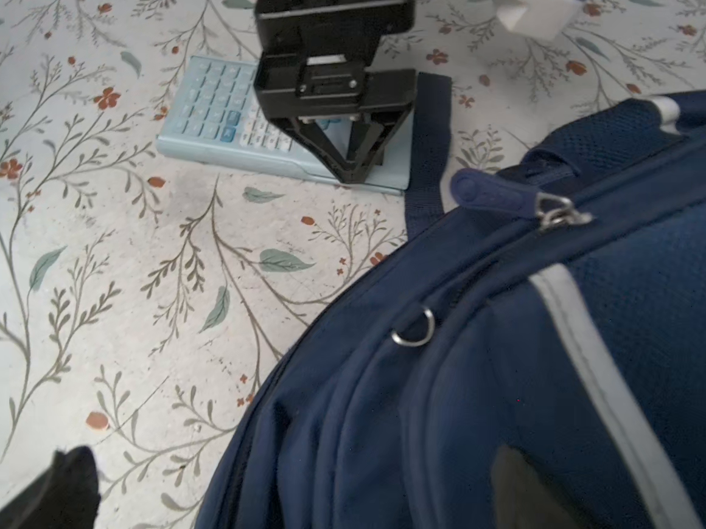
- How should I move — left/right, up/down — so the gripper aims at the calculator? Answer in m.
= left 0.049, up 0.025
- Would you say the end effector should go up or down, in its camera view, to point directly at the strap at column 432, row 102?
= up
- how far till the fingertips are even with the strap at column 432, row 102
Answer in m. Leave out the unit.
= 0.239
- Range to the calculator? Answer in m. Leave out the unit.
= 0.263
- What lateral offset do the fingertips have to make up to be aligned with the strap at column 432, row 102? Answer in m.
= right 0.098
